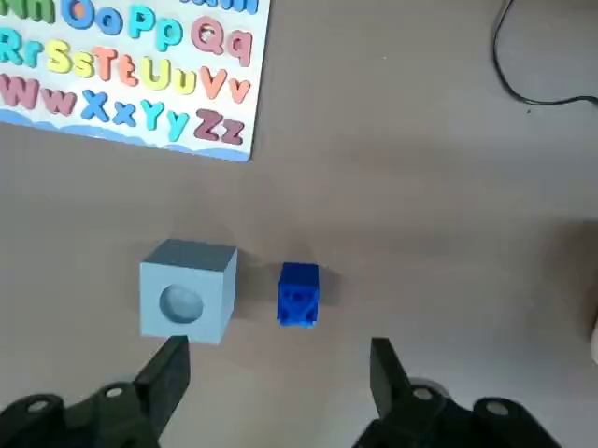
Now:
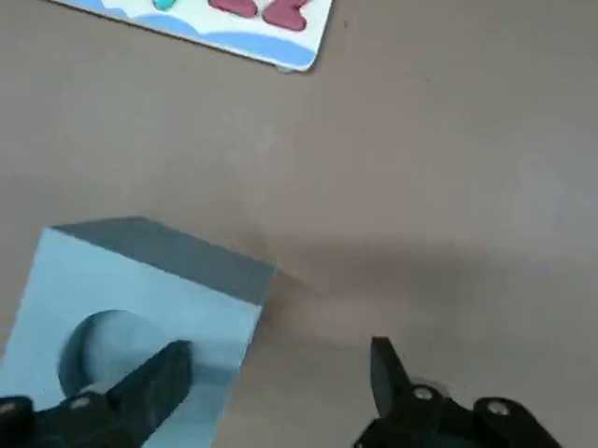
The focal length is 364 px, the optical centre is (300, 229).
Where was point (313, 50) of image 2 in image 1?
[248, 152]
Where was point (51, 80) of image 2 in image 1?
[127, 179]
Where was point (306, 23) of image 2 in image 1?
[243, 140]
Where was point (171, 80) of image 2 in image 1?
[183, 173]
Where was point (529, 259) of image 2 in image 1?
[368, 238]
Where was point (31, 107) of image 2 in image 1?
[120, 193]
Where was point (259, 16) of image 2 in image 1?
[219, 139]
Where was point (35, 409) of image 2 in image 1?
on the gripper
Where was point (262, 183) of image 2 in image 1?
[234, 216]
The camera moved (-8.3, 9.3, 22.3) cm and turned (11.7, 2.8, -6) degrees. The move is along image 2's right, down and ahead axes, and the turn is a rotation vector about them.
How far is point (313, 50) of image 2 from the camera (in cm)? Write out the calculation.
In image 1: (248, 152)
Lens distortion: small
Corrected for the turn = (248, 152) rotated by (-11.7, -2.8, 6) degrees = (235, 221)
Disparity in y = 221 − 50 = 171 px
Pixels from centre = 221 − 229 = -8 px
Depth = (focal length × move down − pixels from centre × move ahead) / disparity = (364 × 9.3 − (-8) × 22.3) / 171 = (3385.2 − (-178.4)) / 171 = 3563.6 / 171 = 20.8 cm
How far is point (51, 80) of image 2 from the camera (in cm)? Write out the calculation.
In image 1: (127, 179)
Lens distortion: small
Corrected for the turn = (127, 179) rotated by (-11.7, -2.8, 6) degrees = (109, 234)
Disparity in y = 234 − 80 = 154 px
Pixels from centre = 234 − 229 = 5 px
Depth = (focal length × move down − pixels from centre × move ahead) / disparity = (364 × 9.3 − 5 × 22.3) / 154 = (3385.2 − 111.5) / 154 = 3273.7 / 154 = 21.3 cm
